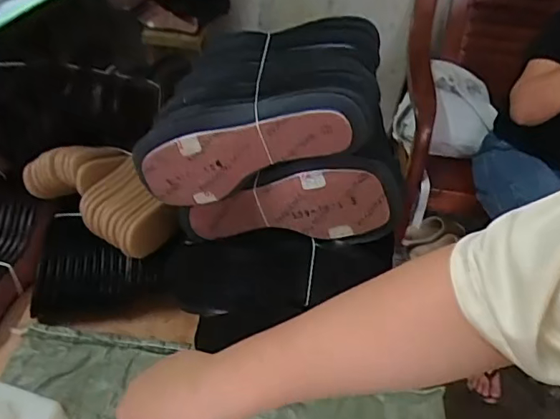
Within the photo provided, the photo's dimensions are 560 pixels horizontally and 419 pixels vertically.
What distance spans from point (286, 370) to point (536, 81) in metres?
1.116

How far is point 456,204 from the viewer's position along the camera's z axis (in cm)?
159.8

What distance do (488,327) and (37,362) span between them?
0.522 m

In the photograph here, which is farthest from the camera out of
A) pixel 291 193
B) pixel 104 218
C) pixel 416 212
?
pixel 416 212

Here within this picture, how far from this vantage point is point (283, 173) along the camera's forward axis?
546 mm

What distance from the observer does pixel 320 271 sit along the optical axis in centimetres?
58.2

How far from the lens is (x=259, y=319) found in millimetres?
590

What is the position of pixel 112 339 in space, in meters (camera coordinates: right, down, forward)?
(-0.211, 0.164, 0.650)

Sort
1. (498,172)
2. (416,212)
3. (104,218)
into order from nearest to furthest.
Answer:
(104,218)
(498,172)
(416,212)

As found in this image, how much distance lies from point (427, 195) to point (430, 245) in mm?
260

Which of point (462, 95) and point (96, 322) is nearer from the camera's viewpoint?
point (96, 322)

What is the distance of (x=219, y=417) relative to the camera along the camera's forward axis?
0.359 metres

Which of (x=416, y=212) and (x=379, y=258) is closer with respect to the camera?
(x=379, y=258)

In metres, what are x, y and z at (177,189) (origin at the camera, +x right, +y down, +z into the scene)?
(-0.109, -0.022, 0.549)

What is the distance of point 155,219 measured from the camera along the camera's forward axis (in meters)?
0.607

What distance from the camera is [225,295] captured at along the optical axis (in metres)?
0.581

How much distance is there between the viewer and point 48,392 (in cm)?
60.1

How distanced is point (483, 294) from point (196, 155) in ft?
1.000

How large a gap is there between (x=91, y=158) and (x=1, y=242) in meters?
0.159

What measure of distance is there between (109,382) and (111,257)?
0.160 metres

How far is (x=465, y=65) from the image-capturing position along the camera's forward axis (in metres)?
1.776

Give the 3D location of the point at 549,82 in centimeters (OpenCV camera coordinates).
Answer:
(61.6, -29.1, 118.0)

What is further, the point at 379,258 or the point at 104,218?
the point at 104,218
